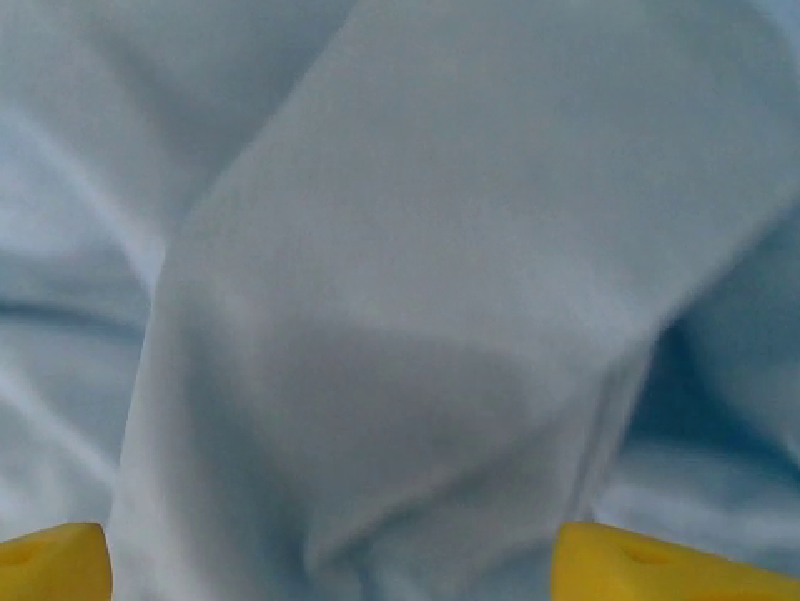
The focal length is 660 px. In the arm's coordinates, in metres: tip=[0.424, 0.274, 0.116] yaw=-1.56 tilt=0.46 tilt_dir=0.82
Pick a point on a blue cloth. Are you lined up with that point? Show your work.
Blue cloth: pixel (29, 167)
Where the gripper would land: (406, 443)
Error right in the image ~ -0.092 m
Error up in the image ~ 0.060 m
Image right, in the arm's axes = (cos(yaw), sin(yaw)) = (cos(-1.56), sin(-1.56)) = (0.011, -1.000)
Image up, in the arm's axes = (-sin(yaw), cos(yaw)) = (1.000, 0.011)
Move = error right * image right + error up * image up = -0.092 * (0.011, -1.000) + 0.060 * (1.000, 0.011) = (0.059, 0.093) m
Target = tip + move = (0.424, 0.274) + (0.059, 0.093) = (0.483, 0.367) m
Distance to move = sqrt(0.059**2 + 0.093**2) = 0.110 m
Lined up (within 0.02 m)? 0.110 >= 0.02, so no
